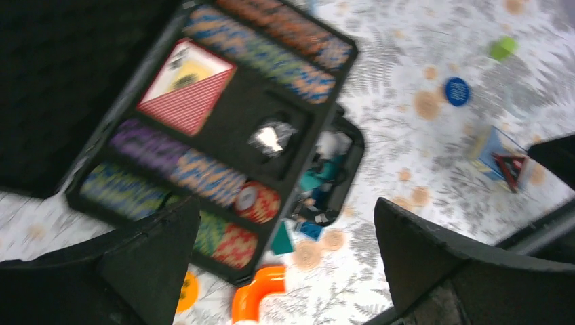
Query: Is the flower-printed table cover located at (424, 38) at a distance of less than 39 inches from the tips of the gripper fingers? Reply YES or NO.
Result: YES
Query: How far in front of the tool tip does the blue round button located at (458, 91) sit along the gripper's pointing direction, ignoring sideways offset? Give it in inches.
Result: 12.1 inches
Query: How big is the sideways gap from the hand to the blue round button located at (458, 91), and which way? Give it in inches.
Result: 10.8 inches to the right
